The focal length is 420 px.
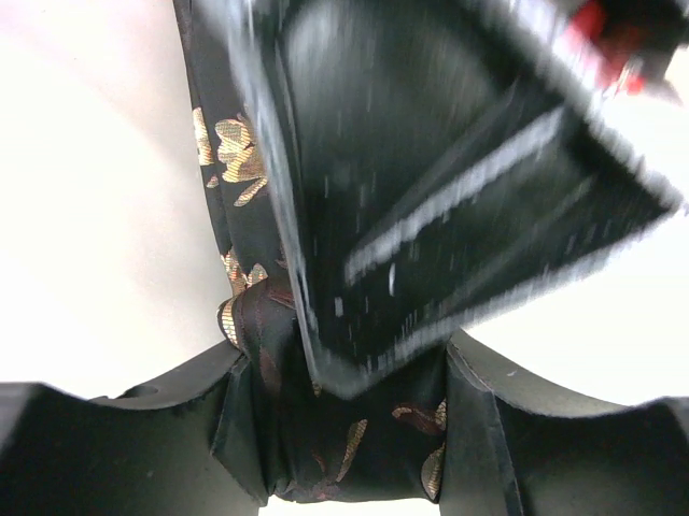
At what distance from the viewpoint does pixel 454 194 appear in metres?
0.06

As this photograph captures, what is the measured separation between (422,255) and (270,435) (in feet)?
0.21

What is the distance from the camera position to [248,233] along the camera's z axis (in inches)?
4.10

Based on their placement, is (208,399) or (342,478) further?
(342,478)

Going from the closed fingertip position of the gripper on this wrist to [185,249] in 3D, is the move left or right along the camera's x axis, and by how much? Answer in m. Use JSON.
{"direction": "left", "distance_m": 0.058}

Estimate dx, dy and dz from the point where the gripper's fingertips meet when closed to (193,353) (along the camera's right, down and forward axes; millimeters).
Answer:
(-58, 15, 2)

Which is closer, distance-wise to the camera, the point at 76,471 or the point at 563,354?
the point at 76,471

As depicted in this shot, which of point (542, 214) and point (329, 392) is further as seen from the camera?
point (329, 392)

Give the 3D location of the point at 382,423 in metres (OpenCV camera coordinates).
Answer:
(0.008, 0.041, 0.104)

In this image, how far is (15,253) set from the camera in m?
0.14

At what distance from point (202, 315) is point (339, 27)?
0.387 ft

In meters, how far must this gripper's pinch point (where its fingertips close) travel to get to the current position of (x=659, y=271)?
0.11

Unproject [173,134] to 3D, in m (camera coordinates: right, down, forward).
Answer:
(-0.059, -0.042, 0.141)

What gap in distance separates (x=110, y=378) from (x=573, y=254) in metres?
0.16

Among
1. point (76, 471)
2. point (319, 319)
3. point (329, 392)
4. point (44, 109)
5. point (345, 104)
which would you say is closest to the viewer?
point (76, 471)

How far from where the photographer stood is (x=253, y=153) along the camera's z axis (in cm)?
9.9

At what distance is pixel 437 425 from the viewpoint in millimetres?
102

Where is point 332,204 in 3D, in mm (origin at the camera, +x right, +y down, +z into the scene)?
(-3, -9, 69)

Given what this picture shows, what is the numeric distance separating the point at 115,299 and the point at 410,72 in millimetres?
135

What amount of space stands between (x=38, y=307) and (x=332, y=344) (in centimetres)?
12.5

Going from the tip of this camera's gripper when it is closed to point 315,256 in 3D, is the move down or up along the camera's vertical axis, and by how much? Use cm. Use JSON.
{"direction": "up", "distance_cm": 2.0}

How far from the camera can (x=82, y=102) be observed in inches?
5.48

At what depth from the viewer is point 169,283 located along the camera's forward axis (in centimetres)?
14.8

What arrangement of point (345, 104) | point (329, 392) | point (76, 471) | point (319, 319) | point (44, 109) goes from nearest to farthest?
point (76, 471), point (345, 104), point (319, 319), point (329, 392), point (44, 109)

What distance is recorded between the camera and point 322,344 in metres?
0.09

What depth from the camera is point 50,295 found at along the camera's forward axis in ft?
0.48
